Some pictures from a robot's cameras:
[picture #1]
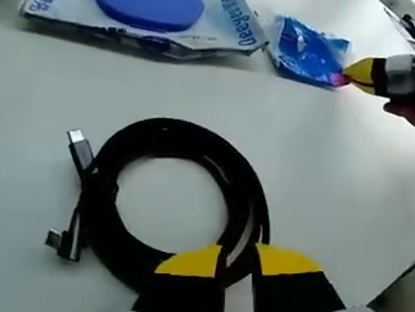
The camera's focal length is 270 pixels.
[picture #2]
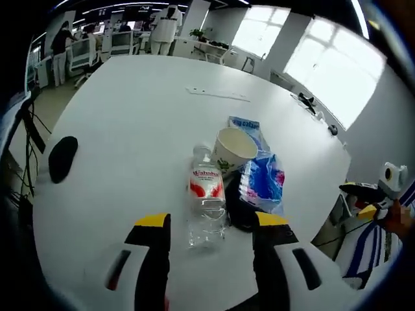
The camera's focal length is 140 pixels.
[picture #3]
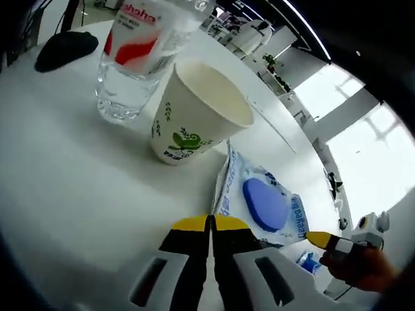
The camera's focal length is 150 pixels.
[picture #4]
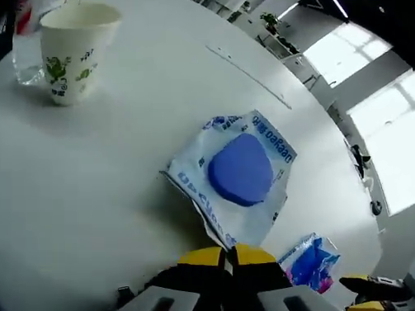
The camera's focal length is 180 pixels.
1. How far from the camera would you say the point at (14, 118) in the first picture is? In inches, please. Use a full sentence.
The distance between the camera and the point at (14, 118) in the first picture comes out to 5.1 inches.
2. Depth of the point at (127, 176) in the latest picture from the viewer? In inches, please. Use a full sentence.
The point at (127, 176) in the latest picture lies at roughly 5.1 inches from the camera.
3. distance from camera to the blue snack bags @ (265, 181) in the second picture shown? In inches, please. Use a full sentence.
Relative to the camera, the blue snack bags @ (265, 181) in the second picture shown sits at a depth of 9.1 inches.
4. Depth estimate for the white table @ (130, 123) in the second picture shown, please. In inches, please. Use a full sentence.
The white table @ (130, 123) in the second picture shown appears at a camera distance of 10.7 inches.
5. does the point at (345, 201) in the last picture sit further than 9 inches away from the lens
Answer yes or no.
yes
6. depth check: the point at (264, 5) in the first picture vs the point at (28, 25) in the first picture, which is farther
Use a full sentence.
Seen from the camera, of the point at (264, 5) in the first picture and the point at (28, 25) in the first picture the further one is the point at (264, 5) in the first picture.
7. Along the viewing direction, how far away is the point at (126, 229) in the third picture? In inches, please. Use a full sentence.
The distance from the camera to the point at (126, 229) in the third picture is 3.5 inches.
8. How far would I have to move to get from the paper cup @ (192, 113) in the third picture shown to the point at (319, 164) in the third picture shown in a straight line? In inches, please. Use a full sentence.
The distance of the paper cup @ (192, 113) in the third picture shown from the point at (319, 164) in the third picture shown is about 52.2 inches.
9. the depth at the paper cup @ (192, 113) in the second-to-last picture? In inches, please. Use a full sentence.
The camera is separated from the paper cup @ (192, 113) in the second-to-last picture by 3.3 inches.
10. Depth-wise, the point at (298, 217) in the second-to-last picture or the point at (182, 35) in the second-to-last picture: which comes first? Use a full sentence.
Comparing the point at (298, 217) in the second-to-last picture with the point at (182, 35) in the second-to-last picture, the nearer to the camera is the point at (182, 35) in the second-to-last picture.
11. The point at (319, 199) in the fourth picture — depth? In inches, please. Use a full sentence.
By my estimate, the point at (319, 199) in the fourth picture is 11.6 inches from the camera.
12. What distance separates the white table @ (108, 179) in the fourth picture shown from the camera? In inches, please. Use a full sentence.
Looking through the camera, the white table @ (108, 179) in the fourth picture shown is about 4.7 inches away.
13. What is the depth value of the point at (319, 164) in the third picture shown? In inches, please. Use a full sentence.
The distance between the camera and the point at (319, 164) in the third picture shown comes out to 38.7 inches.
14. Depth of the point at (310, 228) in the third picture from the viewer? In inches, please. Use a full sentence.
Seen from the camera, the point at (310, 228) in the third picture lies at a depth of 11.6 inches.
